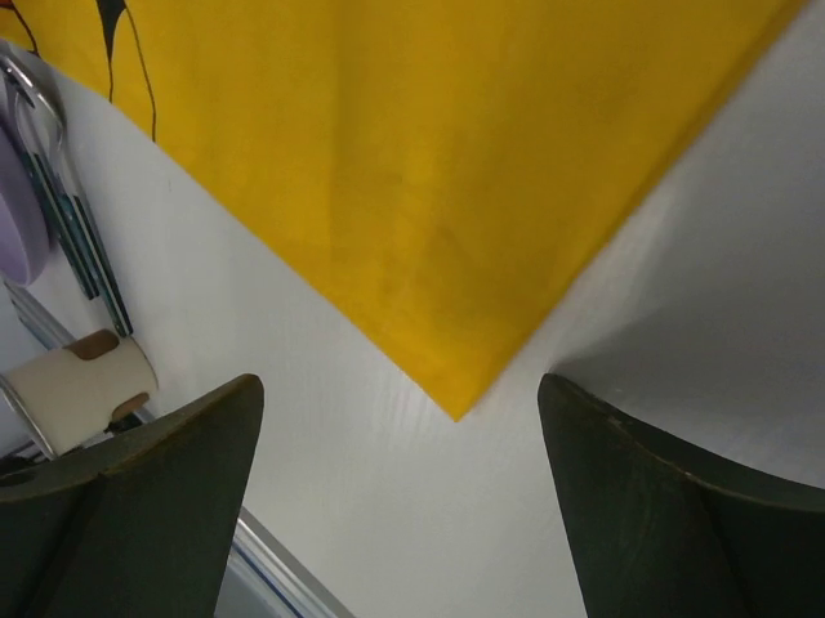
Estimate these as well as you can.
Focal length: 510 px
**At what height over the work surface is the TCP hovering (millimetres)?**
23 millimeters.

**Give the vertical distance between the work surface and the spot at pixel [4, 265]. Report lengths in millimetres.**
26 millimeters.

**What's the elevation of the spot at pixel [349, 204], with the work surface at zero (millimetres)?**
0 millimeters.

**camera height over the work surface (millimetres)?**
108 millimeters.

